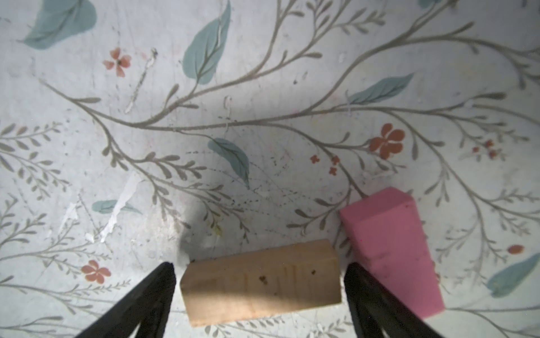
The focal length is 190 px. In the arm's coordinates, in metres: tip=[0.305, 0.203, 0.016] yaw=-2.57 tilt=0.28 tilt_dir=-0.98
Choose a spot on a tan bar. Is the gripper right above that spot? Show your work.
Tan bar: pixel (261, 281)
Spot straight below the gripper: (258, 273)
Offset right in the picture ~ 0.002 m
Offset up in the picture ~ 0.001 m
Picture right, in the arm's axes = (cos(yaw), sin(yaw)) = (cos(-2.57), sin(-2.57)) = (-0.841, -0.541)
Picture up, in the arm's axes = (-sin(yaw), cos(yaw)) = (0.541, -0.841)
Move = offset right * picture right + offset up * picture up = 0.002 * (-0.841, -0.541) + 0.001 * (0.541, -0.841) = (-0.001, -0.002) m
Target = tip + move = (0.305, 0.203) + (-0.001, -0.002) = (0.304, 0.201) m
Length of the move = sqrt((-0.001)**2 + (-0.002)**2) = 0.002 m
Lined up (within 0.02 m)? 0.002 < 0.02, so yes
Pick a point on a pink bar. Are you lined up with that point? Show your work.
Pink bar: pixel (391, 248)
Spot straight below the gripper: (258, 273)
Offset right in the picture ~ 0.060 m
Offset up in the picture ~ 0.017 m
Picture right, in the arm's axes = (cos(yaw), sin(yaw)) = (cos(-2.57), sin(-2.57)) = (-0.841, -0.541)
Picture up, in the arm's axes = (-sin(yaw), cos(yaw)) = (0.541, -0.841)
Move = offset right * picture right + offset up * picture up = 0.060 * (-0.841, -0.541) + 0.017 * (0.541, -0.841) = (-0.041, -0.047) m
Target = tip + move = (0.305, 0.203) + (-0.041, -0.047) = (0.264, 0.156) m
Length of the move = sqrt((-0.041)**2 + (-0.047)**2) = 0.062 m
Lined up (within 0.02 m)? 0.062 >= 0.02, so no
